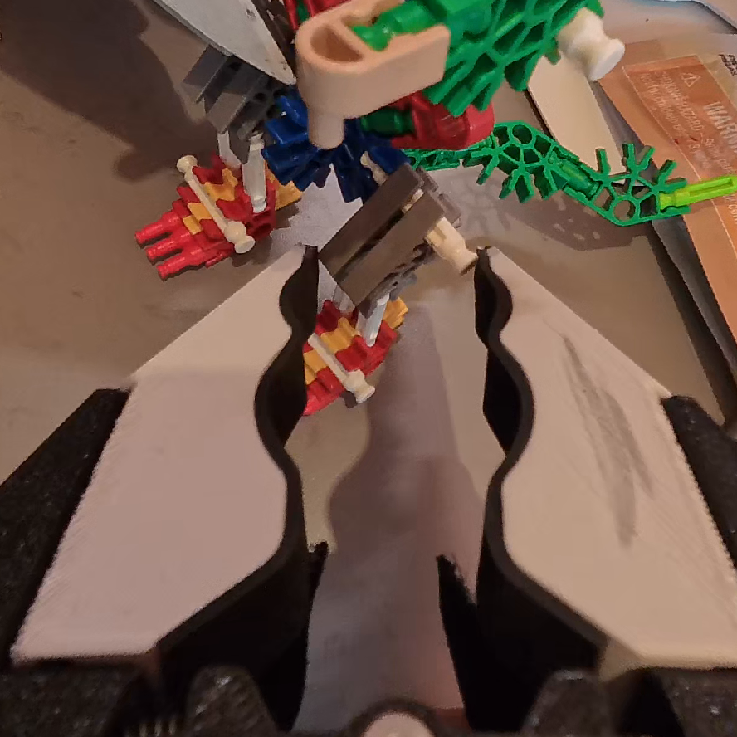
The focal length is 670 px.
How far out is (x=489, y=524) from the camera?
0.250 ft

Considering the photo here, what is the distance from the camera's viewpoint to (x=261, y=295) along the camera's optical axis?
115 mm

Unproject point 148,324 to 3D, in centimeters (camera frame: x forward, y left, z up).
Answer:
(19.5, 6.2, 1.3)

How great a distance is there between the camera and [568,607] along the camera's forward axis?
2.65 inches

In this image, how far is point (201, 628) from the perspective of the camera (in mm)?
67

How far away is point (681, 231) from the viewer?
0.218 meters

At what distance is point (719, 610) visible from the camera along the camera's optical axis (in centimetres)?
6.6

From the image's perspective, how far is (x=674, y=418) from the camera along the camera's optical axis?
8.9 cm

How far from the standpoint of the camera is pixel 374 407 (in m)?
0.194

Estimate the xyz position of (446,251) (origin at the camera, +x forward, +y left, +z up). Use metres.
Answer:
(0.134, -0.017, 0.024)

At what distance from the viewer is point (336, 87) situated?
8.5cm
